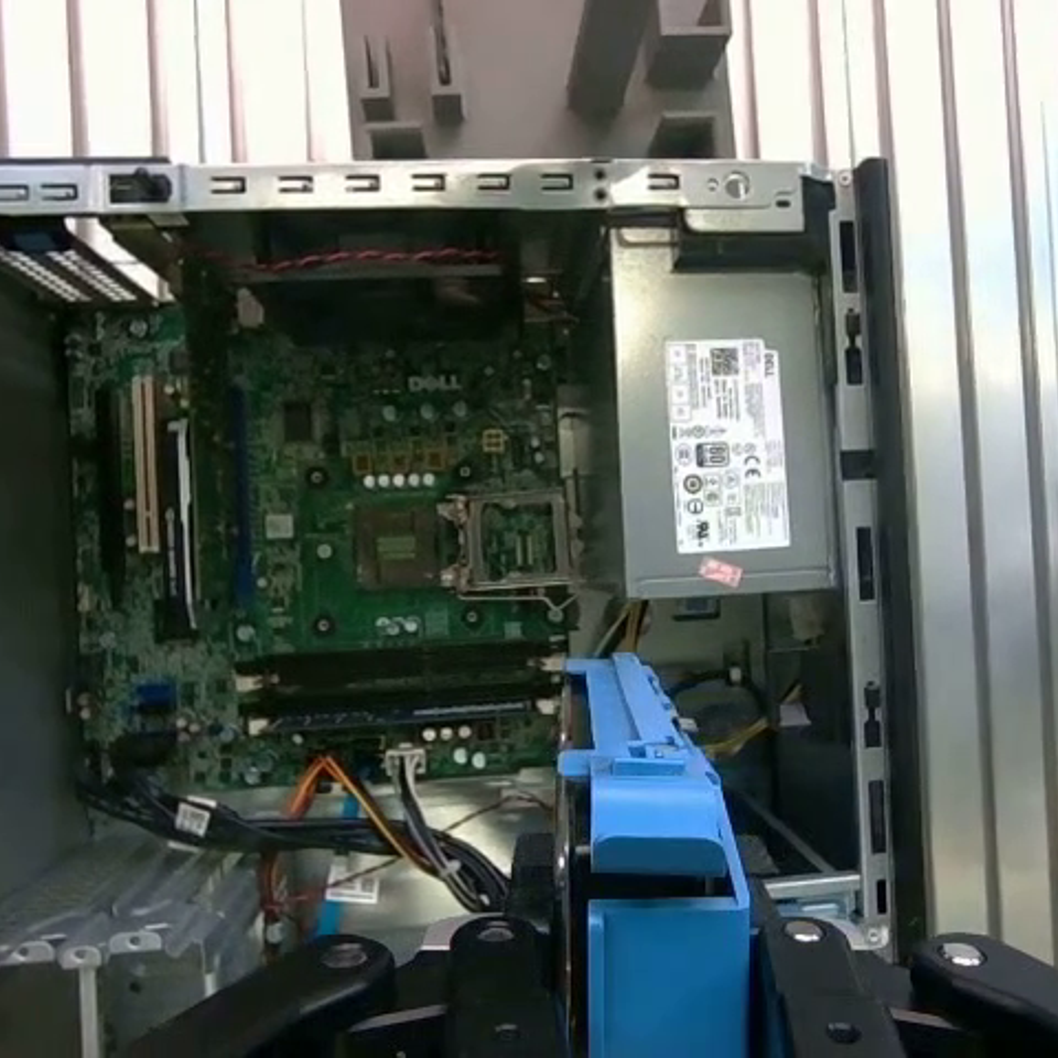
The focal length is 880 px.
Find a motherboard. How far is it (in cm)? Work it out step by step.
Pixel: (325, 538)
Edges: (78, 547), (571, 540)
Size in the image = sqrt((571 - 78)^2 + (547 - 540)^2) = 493 px
True size: about 24.4 cm
Depth = focal length * true size / size in the image = 880 * 24.4 / 493 = 43.6 cm
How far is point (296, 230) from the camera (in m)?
0.301
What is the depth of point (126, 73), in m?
0.454
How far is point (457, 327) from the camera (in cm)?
38.6
